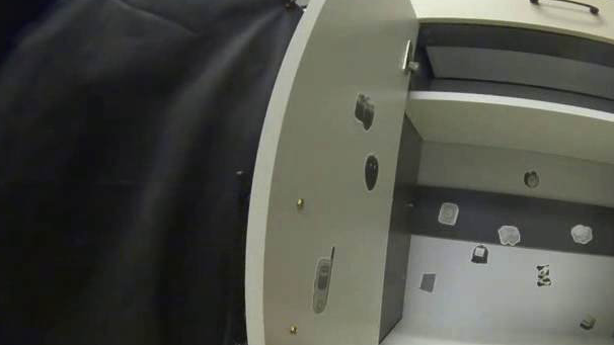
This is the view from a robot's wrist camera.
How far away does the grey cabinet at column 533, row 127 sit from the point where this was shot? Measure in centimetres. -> I'd estimate 43.7 centimetres.
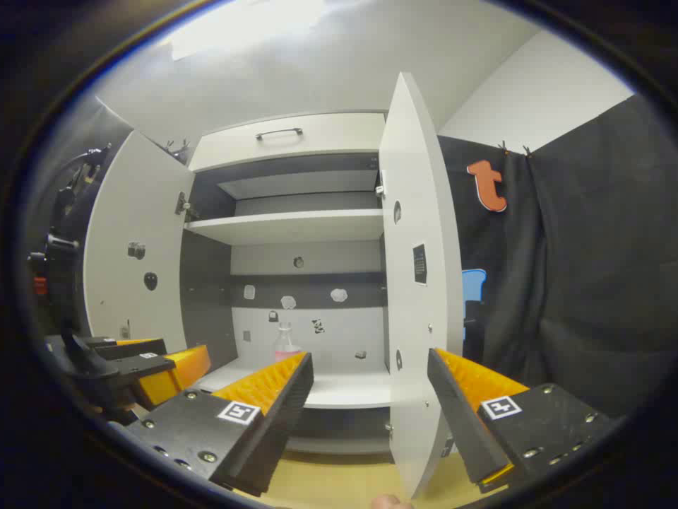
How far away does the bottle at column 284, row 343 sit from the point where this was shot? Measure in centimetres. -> I'd estimate 50.8 centimetres.
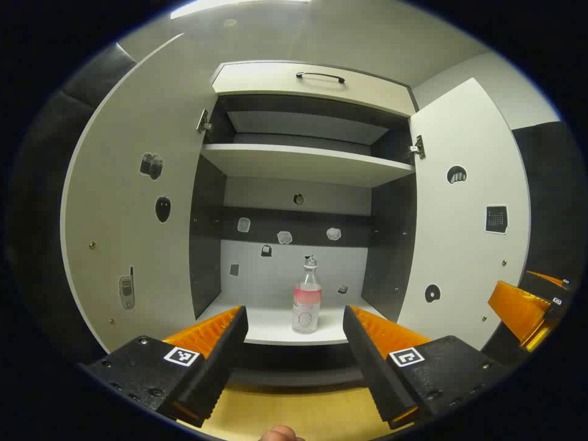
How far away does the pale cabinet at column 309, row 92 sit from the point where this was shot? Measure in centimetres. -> I'd estimate 34.0 centimetres.
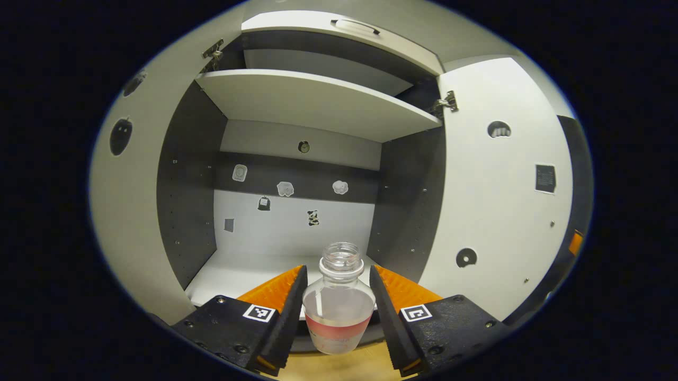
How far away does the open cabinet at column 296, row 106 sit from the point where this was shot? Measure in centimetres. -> I'd estimate 31.7 centimetres.
